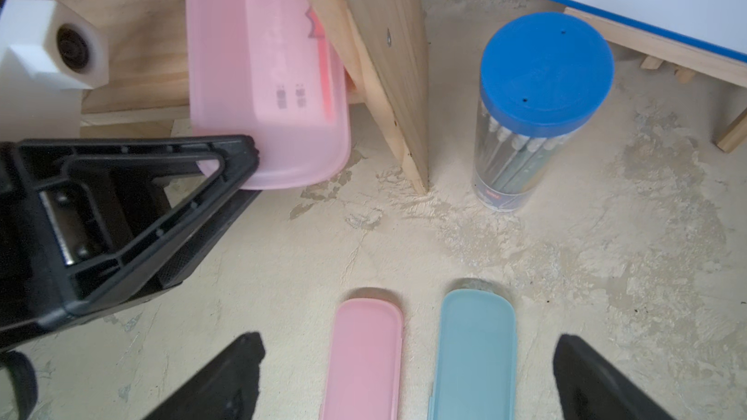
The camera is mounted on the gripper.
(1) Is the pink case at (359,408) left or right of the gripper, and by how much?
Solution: 5.1 cm to the left
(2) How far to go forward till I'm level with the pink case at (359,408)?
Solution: around 12.4 cm
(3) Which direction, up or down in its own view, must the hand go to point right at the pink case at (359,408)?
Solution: down
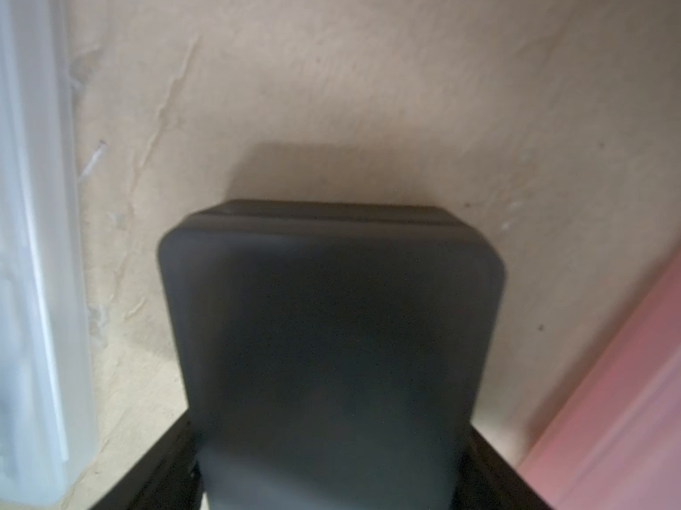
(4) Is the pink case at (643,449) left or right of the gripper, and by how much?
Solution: 7.6 cm to the right
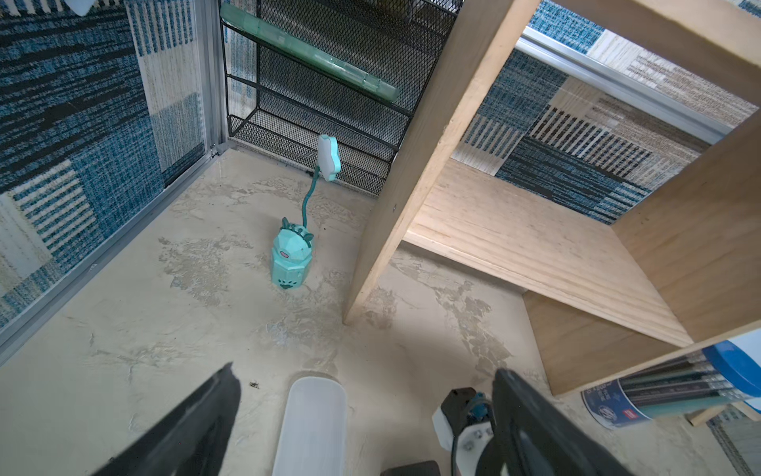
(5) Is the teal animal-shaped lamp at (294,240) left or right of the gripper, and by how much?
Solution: 10.4 cm to the left
